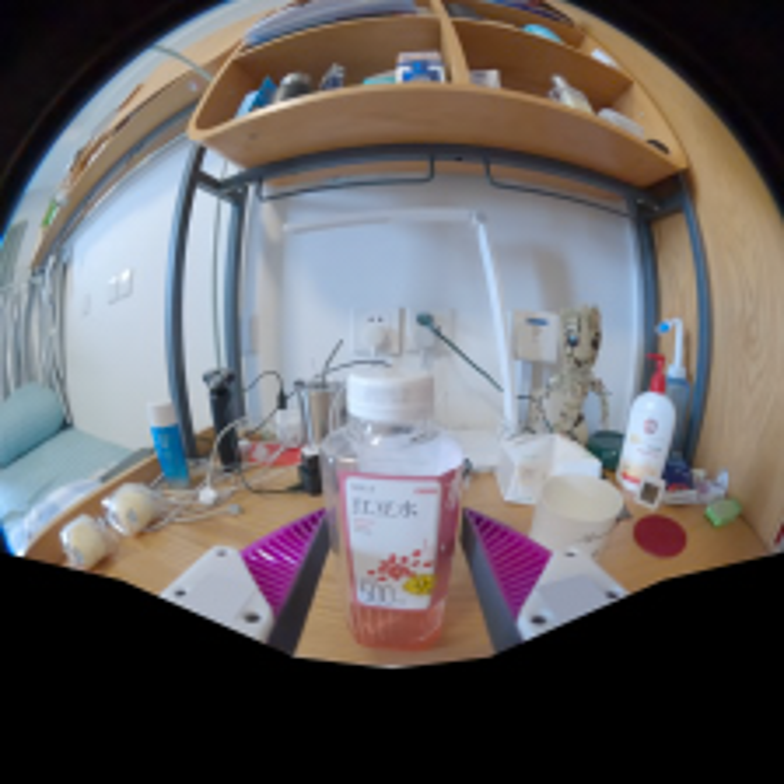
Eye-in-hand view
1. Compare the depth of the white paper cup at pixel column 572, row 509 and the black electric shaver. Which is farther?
The black electric shaver
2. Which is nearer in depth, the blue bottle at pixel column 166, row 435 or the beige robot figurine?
The blue bottle
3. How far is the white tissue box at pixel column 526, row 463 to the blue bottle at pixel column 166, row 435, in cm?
45.9 cm
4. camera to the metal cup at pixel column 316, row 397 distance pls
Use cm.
43.2 cm
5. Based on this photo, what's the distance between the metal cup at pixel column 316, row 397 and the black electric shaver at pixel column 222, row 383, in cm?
14.1 cm
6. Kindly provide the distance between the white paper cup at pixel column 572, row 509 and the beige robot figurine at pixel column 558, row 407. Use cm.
23.8 cm
